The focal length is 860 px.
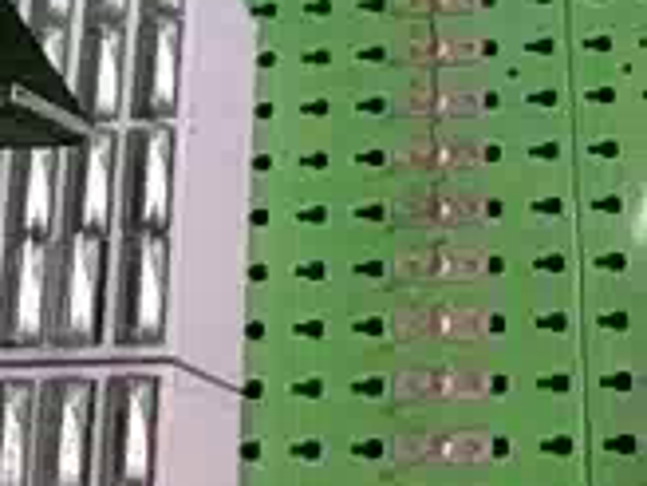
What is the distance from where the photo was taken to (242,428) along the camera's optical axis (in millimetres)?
696

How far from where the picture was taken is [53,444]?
55.3cm

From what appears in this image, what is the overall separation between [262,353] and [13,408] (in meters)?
0.207

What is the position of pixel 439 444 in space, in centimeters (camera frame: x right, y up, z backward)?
(9.2, -15.9, -65.7)

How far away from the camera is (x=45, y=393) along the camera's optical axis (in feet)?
1.861

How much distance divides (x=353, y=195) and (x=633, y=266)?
243 mm

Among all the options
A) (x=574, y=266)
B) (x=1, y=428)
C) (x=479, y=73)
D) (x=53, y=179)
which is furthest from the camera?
(x=479, y=73)

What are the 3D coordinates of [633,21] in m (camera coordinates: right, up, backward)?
(0.271, 0.194, -0.739)

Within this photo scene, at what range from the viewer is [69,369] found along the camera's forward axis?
0.572 metres

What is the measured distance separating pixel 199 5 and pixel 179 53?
0.051m

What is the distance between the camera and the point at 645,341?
25.62 inches

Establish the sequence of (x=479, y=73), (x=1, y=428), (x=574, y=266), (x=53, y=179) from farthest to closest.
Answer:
(x=479, y=73) → (x=574, y=266) → (x=53, y=179) → (x=1, y=428)

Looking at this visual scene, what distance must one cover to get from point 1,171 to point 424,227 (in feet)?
1.043

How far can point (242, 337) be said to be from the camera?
71.5 cm

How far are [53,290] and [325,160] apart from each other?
0.895 feet

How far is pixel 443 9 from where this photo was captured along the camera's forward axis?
30.70 inches

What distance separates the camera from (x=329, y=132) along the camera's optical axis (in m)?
0.765

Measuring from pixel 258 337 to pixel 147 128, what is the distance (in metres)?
0.206

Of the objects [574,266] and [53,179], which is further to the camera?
[574,266]

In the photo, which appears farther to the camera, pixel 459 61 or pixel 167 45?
pixel 459 61

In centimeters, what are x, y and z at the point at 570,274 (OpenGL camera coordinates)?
(20.2, -2.5, -68.0)

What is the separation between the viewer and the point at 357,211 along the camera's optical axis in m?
0.737
